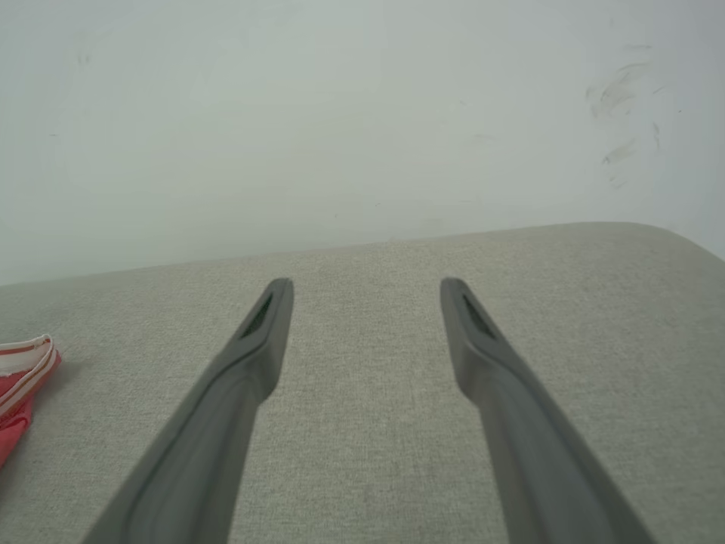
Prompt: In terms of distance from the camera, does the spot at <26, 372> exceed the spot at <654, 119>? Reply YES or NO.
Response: NO.

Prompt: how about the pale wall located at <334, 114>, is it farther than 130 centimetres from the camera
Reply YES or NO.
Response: NO.

